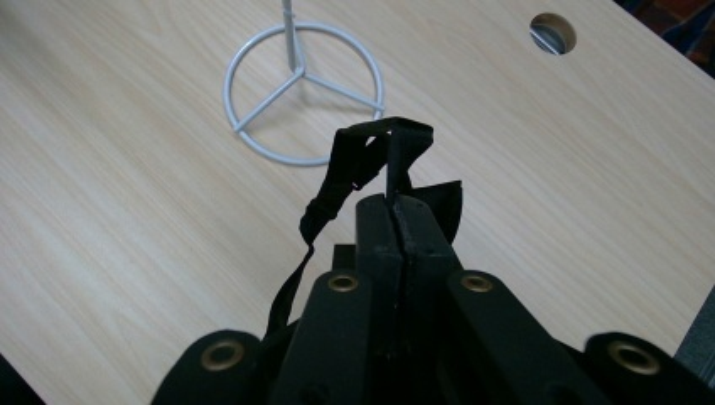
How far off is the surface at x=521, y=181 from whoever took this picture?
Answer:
31.8cm
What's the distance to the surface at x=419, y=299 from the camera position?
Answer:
7.9cm
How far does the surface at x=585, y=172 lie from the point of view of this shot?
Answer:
32.7cm
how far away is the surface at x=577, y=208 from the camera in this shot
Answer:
31.8cm
